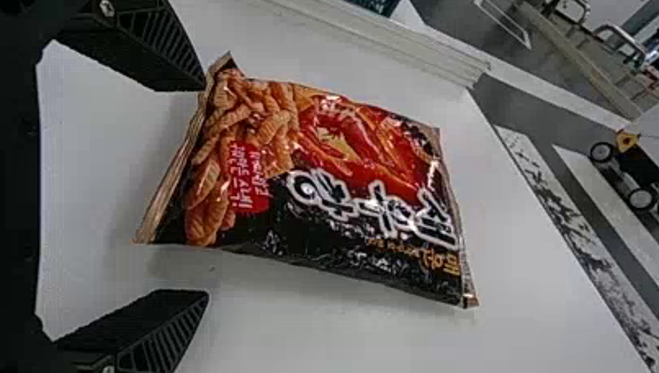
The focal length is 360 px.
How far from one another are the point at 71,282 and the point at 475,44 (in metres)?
4.230

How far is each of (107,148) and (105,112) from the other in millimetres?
30

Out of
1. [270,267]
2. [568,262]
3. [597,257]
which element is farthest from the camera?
[597,257]

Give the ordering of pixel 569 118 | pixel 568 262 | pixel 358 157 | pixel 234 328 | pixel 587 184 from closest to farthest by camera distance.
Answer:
pixel 234 328, pixel 358 157, pixel 568 262, pixel 587 184, pixel 569 118

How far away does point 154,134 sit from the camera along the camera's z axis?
0.770 ft

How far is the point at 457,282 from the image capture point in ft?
0.804

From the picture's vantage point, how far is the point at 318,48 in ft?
1.356

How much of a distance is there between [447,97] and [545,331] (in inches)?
13.01

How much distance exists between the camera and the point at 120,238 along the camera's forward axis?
0.184 m

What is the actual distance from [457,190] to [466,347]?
165 millimetres

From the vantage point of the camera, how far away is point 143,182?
21.0 cm

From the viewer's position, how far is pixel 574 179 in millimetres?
2652

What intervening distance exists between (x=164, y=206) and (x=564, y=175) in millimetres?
3034

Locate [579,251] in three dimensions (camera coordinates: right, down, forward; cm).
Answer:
(143.4, 37.0, 198.5)

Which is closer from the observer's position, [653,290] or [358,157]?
[358,157]

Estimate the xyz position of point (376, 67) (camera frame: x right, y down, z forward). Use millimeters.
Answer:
(61, -152, 455)

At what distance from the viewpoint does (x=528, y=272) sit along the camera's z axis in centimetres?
32.6

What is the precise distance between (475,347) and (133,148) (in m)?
0.262

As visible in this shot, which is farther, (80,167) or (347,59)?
(347,59)

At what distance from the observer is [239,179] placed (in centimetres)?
20.1

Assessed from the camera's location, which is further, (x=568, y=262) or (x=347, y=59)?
(x=347, y=59)

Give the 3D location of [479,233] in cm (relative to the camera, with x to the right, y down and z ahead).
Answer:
(14.2, 4.4, 33.2)

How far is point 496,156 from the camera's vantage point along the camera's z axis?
45.7 cm
